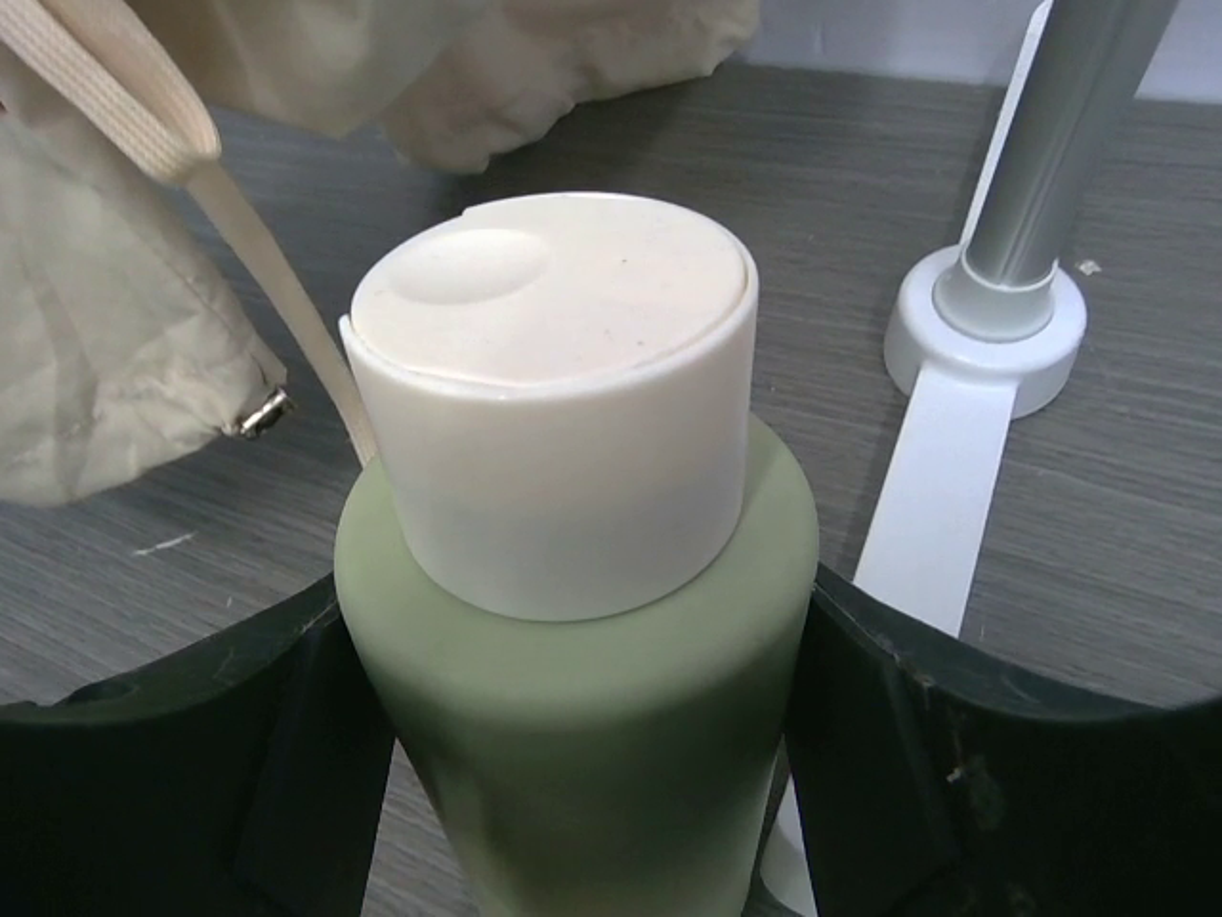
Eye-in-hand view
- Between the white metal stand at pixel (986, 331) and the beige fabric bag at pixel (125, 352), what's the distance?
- 246 mm.
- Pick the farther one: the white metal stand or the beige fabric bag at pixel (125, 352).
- The white metal stand.
